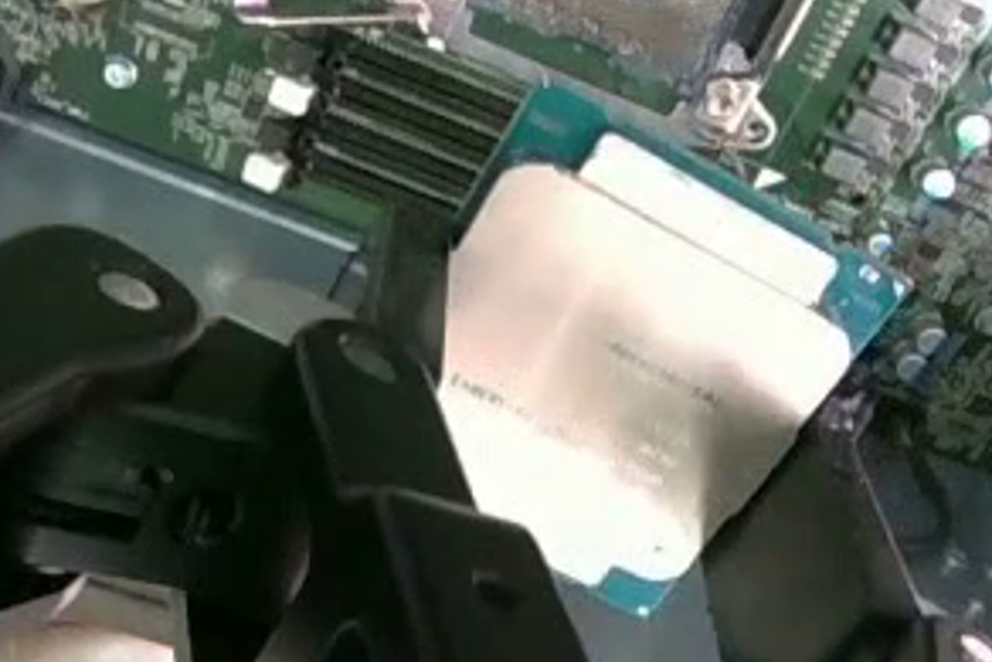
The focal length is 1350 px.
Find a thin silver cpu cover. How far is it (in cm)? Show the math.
Pixel: (630, 381)
Edges: (461, 244), (765, 472)
Span in pixels = sqrt((765 - 461)^2 + (472 - 244)^2) = 380 px
Actual span ≈ 4.2 cm
Distance = focal length * actual span / span in pixels = 1350 * 4.2 / 380 = 14.9 cm
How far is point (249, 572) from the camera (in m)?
0.109
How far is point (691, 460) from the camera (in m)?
0.148
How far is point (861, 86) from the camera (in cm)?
31.4
